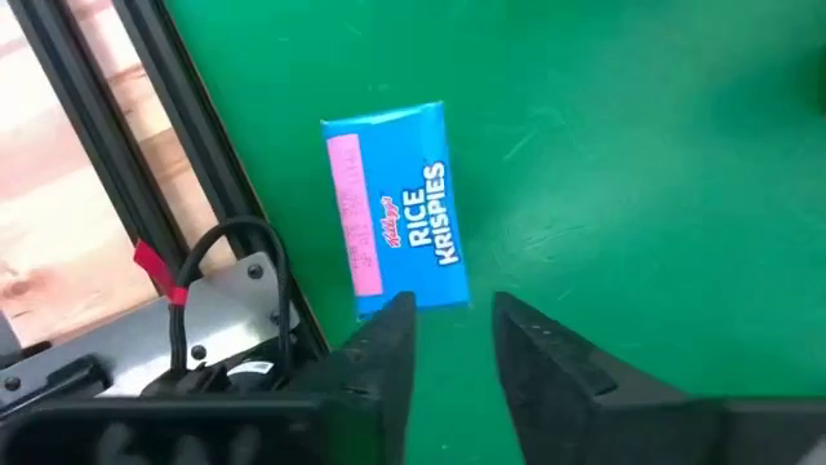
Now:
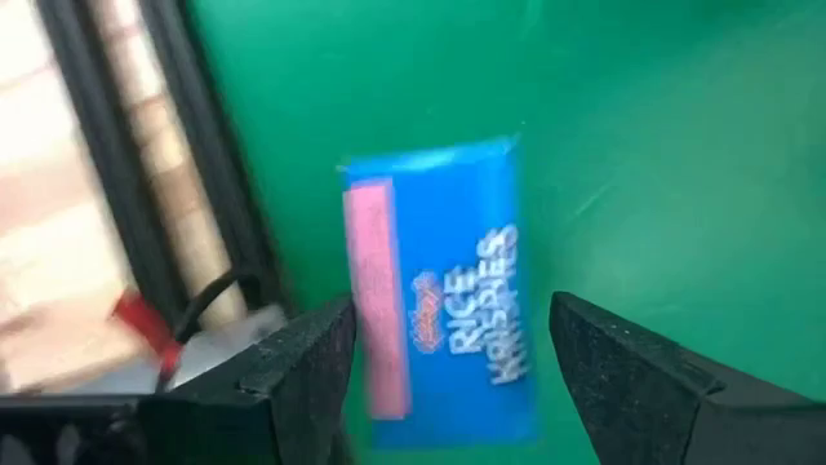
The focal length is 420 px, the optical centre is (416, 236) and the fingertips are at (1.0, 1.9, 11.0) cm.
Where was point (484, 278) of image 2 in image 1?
[430, 193]
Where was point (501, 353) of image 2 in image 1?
[444, 242]
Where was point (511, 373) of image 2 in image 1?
[453, 257]
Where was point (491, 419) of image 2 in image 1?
[437, 291]
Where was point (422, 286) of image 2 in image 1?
[388, 201]
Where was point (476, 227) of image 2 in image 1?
[422, 159]
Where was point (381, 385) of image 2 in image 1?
[363, 273]
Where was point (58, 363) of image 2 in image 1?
[62, 321]
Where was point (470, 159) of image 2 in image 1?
[410, 114]
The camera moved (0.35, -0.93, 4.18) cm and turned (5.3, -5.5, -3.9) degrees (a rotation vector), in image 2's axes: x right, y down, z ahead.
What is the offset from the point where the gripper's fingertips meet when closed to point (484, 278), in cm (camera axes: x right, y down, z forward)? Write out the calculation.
Match in image 1: (430, 193)
Lens distortion: small
Corrected for the turn = (430, 193) rotated by (-5.3, 5.5, 3.9) degrees = (472, 234)
Shift in y = 234 - 278 = -44 px
Pixels from centre = 234 - 236 = -2 px
Depth = (focal length * move down - pixels from centre * move ahead) / shift = (420 * (-0.93) - (-2) * 4.18) / (-44) = (-390.6 - (-8.36)) / (-44) = -382.24 / (-44) = 8.7 cm
Right of the camera = (x - centre x) * depth / focal length = (484 - 416) * 8.7 / 420 = 1.4 cm
Down from the camera = (y - centre y) * depth / focal length = (278 - 236) * 8.7 / 420 = 0.9 cm
From the fingertips = (right, down, depth) - fingertips = (1.4, 0.9, 8.7) - (1.0, 1.9, 11.0) = (0.4, -1.0, -2.3) cm
Between the fingers? maybe
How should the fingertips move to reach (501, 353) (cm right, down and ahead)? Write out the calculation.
Match in image 1: (444, 242)
Lens distortion: small
Corrected for the turn = (444, 242) rotated by (-5.3, 5.5, 3.9) degrees = (483, 285)
Shift in y = 285 - 353 = -68 px
Pixels from centre = 285 - 236 = 49 px
Depth = (focal length * move down - pixels from centre * move ahead) / shift = (420 * (-0.93) - 49 * 4.18) / (-68) = (-390.6 - 204.82) / (-68) = -595.42 / (-68) = 8.8 cm
Right of the camera = (x - centre x) * depth / focal length = (501 - 416) * 8.8 / 420 = 1.8 cm
Down from the camera = (y - centre y) * depth / focal length = (353 - 236) * 8.8 / 420 = 2.5 cm
From the fingertips = (right, down, depth) - fingertips = (1.8, 2.5, 8.8) - (1.0, 1.9, 11.0) = (0.8, 0.6, -2.2) cm
Between the fingers? yes
